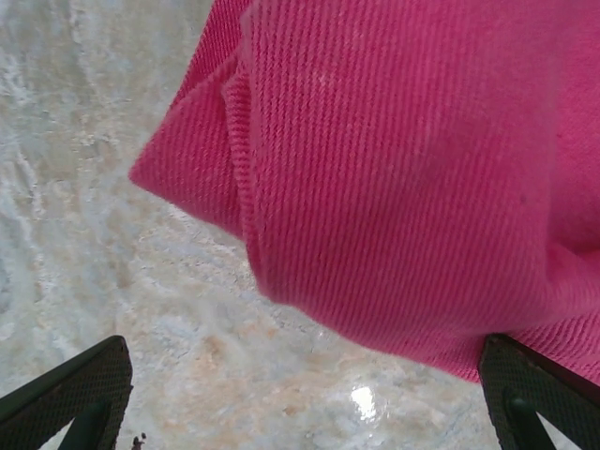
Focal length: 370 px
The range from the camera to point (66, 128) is 158 mm.
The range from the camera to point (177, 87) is 148 mm.
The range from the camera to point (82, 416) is 83 mm.
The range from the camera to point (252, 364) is 205 mm.
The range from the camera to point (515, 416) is 81 mm.
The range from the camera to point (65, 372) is 72 mm.
